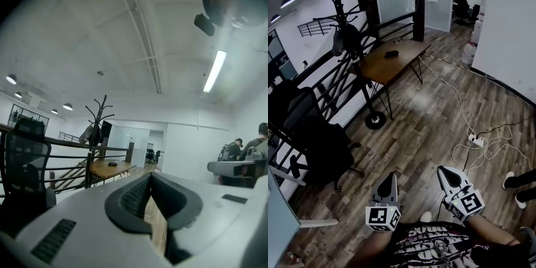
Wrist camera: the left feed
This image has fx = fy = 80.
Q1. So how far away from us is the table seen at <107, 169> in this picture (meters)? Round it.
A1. 1.15 meters

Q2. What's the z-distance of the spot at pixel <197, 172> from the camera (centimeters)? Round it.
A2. 196 centimeters

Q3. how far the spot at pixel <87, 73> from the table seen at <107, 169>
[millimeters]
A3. 3974 millimeters

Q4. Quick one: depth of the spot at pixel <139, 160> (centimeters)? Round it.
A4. 482 centimeters

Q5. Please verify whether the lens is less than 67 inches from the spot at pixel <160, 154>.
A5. No

